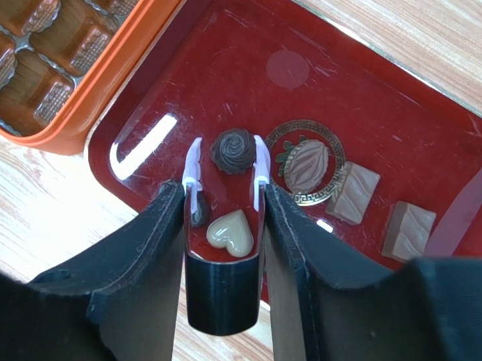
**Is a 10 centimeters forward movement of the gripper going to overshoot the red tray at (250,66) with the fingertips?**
No.

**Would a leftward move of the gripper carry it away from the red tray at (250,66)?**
Yes.

